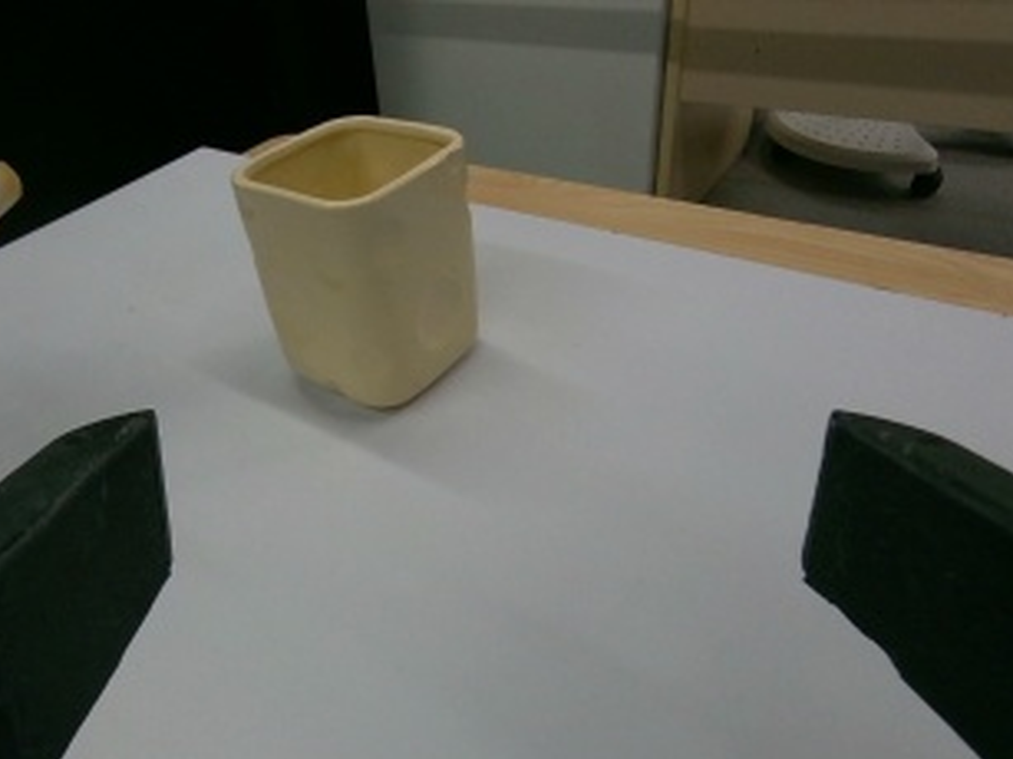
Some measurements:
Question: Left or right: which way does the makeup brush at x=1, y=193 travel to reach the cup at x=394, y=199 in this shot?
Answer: right

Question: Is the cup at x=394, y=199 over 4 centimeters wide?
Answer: yep

